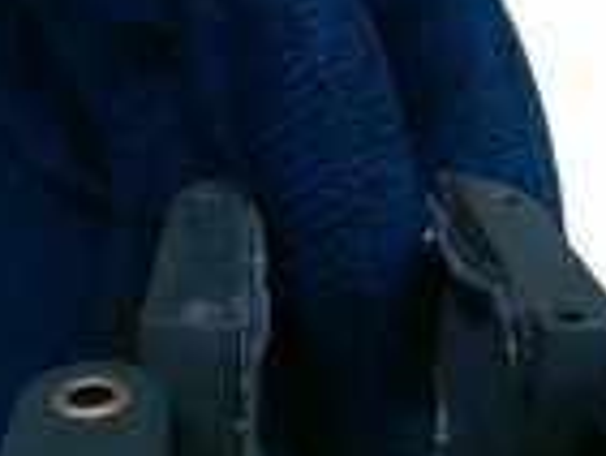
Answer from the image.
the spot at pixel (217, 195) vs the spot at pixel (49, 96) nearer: The spot at pixel (217, 195).
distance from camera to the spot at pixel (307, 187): 9.9 cm.
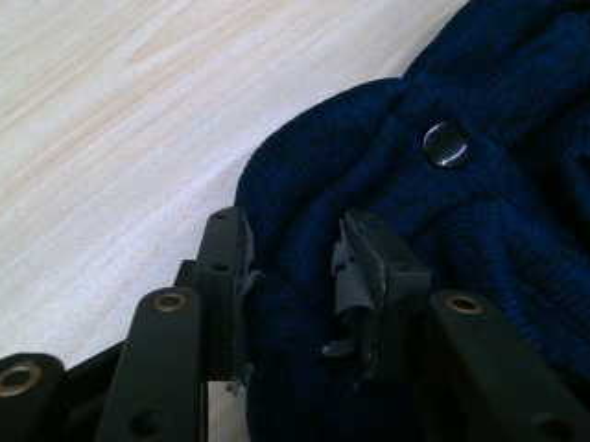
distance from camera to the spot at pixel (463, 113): 9.4 cm.
